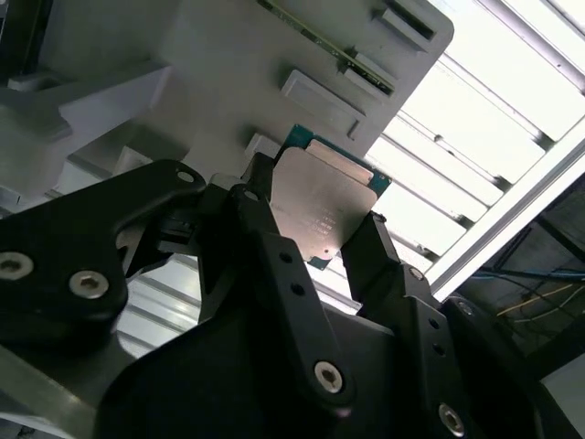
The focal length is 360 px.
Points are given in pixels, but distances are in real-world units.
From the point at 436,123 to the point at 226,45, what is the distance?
0.496 feet

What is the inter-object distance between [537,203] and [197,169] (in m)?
0.261

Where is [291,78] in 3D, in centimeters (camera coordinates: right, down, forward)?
(0.0, -8.6, 22.2)

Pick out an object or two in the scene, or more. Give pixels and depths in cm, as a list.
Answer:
- cpu (322, 196): 14.1 cm
- tray (229, 74): 23.2 cm

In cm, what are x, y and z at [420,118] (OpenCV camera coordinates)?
(9.0, -6.9, 25.1)

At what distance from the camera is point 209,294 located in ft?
0.327

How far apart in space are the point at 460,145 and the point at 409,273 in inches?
7.08

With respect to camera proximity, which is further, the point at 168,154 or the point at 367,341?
the point at 168,154

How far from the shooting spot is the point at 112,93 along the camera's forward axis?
16.8cm

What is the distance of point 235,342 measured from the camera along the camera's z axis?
2.74 inches

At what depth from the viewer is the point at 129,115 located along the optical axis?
0.683 ft

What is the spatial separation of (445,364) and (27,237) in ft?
0.286

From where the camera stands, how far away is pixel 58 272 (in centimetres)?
6.1

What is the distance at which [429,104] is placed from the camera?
0.246m

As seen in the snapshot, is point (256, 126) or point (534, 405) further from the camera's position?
point (256, 126)

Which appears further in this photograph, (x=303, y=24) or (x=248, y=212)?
(x=303, y=24)

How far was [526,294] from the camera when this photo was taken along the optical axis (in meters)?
1.328

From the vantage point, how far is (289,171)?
136 mm
